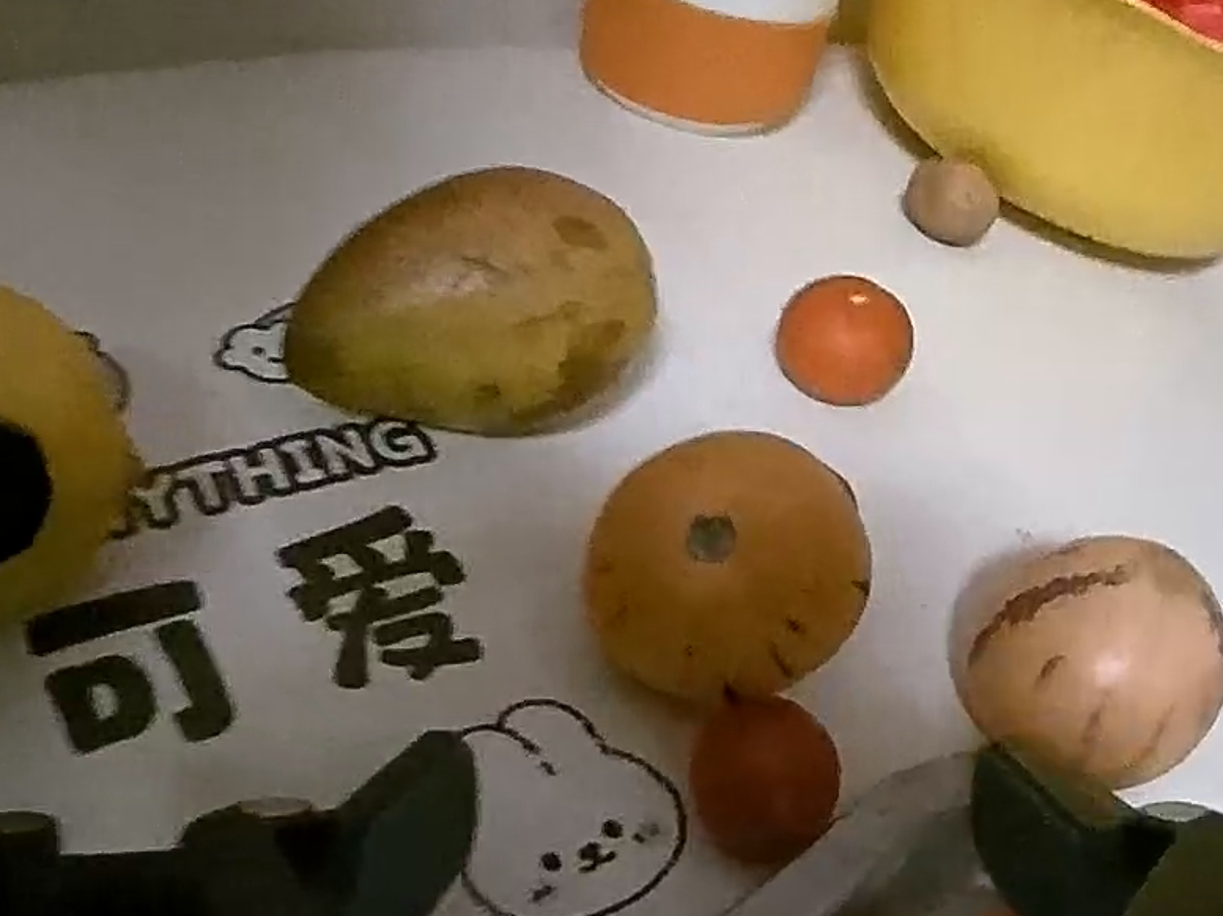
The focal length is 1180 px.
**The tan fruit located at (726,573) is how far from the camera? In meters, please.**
Around 0.19 meters.

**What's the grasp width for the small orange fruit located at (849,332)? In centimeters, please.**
Just about 3 centimeters.

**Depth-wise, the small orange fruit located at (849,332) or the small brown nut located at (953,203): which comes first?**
The small orange fruit, it seems.

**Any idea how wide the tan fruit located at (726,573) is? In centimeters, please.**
5 centimeters

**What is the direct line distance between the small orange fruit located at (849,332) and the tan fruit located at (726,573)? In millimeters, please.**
About 103 millimeters apart.

